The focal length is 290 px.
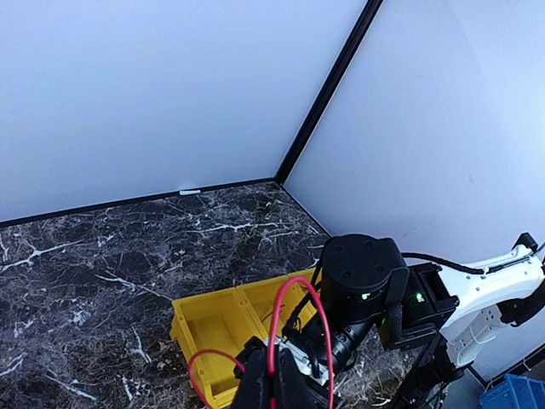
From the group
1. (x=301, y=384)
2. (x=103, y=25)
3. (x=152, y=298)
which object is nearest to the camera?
(x=301, y=384)

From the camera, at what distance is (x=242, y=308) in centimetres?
46.8

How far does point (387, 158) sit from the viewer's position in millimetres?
791

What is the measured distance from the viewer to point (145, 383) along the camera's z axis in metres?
0.369

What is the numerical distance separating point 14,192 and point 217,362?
520 mm

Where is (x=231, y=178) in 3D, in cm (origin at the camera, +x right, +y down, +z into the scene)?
(-10.7, -8.4, 90.6)

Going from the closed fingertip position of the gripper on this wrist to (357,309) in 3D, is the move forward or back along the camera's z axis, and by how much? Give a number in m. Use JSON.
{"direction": "forward", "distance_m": 0.129}

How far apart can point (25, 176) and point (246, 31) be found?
0.556m

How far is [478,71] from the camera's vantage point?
21.65 inches

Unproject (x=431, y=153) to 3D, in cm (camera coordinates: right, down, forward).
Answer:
(44.7, -13.9, 69.4)

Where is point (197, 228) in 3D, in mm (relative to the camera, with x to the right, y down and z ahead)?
(-160, 55, 680)

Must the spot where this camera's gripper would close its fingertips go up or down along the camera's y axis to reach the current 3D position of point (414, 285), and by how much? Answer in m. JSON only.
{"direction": "down", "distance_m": 0.030}

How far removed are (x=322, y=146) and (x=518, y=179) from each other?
617 millimetres

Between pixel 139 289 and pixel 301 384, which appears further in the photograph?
pixel 139 289

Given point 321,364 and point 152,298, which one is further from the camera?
point 152,298

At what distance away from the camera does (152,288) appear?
1.662 feet

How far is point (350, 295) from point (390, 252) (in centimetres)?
5.2

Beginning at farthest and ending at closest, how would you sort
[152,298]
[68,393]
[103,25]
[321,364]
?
[152,298] > [103,25] > [68,393] > [321,364]

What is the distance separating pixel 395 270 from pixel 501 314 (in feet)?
1.063

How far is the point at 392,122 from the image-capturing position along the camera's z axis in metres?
0.761

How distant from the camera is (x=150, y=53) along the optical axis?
469mm

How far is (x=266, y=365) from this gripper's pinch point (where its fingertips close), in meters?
0.014

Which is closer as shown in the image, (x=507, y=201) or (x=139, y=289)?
(x=139, y=289)

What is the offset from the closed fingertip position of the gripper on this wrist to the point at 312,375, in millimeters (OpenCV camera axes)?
(37, 91, 127)

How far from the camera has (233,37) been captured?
1.834ft

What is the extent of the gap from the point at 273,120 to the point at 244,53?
0.262 m

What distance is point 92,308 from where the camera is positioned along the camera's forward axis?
42.1 cm
